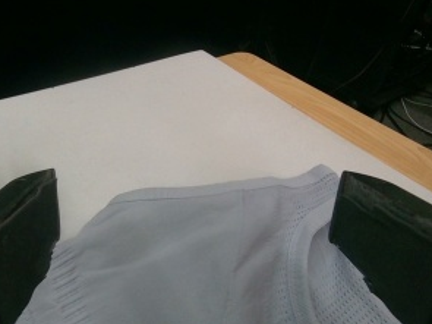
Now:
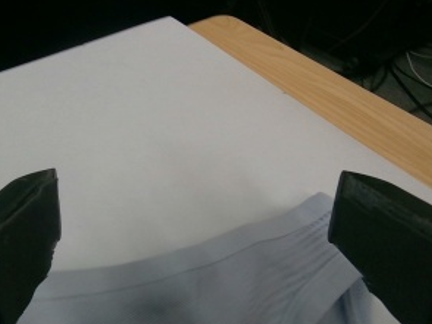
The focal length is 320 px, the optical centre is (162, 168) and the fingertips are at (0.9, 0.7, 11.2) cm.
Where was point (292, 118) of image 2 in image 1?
[299, 124]
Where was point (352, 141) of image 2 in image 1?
[344, 142]
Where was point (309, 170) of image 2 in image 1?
[313, 159]
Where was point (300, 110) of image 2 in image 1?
[305, 119]
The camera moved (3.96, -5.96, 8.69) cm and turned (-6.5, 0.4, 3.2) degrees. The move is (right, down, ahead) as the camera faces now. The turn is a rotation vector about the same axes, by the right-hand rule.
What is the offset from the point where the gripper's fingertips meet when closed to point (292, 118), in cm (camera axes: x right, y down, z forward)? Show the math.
Same point in image 1: (299, 124)
Lens distortion: small
Without the rotation = (299, 124) rotated by (6.5, -0.4, -3.2) degrees = (296, 79)
Parallax in y = 79 - 118 = -39 px
Pixels from centre = 79 - 168 = -89 px
Depth = (focal length * move down - pixels from centre * move ahead) / parallax = (320 * (-5.96) - (-89) * 8.69) / (-39) = (-1907.2 - (-773.41)) / (-39) = -1133.79 / (-39) = 29.1 cm
Right of the camera = (x - centre x) * depth / focal length = (292 - 162) * 29.1 / 320 = 11.8 cm
Down from the camera = (y - centre y) * depth / focal length = (118 - 168) * 29.1 / 320 = -4.5 cm
From the fingertips = (right, down, depth) - fingertips = (11.8, -4.5, 29.1) - (0.9, 0.7, 11.2) = (10.9, -5.2, 17.9) cm
Would closing now pinch that exact spot? no
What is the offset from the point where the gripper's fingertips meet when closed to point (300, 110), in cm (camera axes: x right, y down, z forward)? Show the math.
Same point in image 1: (305, 119)
Lens distortion: small
Without the rotation = (305, 119) rotated by (6.5, -0.4, -3.2) degrees = (302, 73)
Parallax in y = 73 - 110 = -37 px
Pixels from centre = 73 - 168 = -95 px
Depth = (focal length * move down - pixels from centre * move ahead) / parallax = (320 * (-5.96) - (-95) * 8.69) / (-37) = (-1907.2 - (-825.55)) / (-37) = -1081.65 / (-37) = 29.2 cm
Right of the camera ≈ 12.8 cm
Down from the camera ≈ -5.3 cm
From the fingertips = (right, down, depth) - fingertips = (12.8, -5.3, 29.2) - (0.9, 0.7, 11.2) = (11.9, -6.0, 18.0) cm
Would closing now pinch that exact spot? no
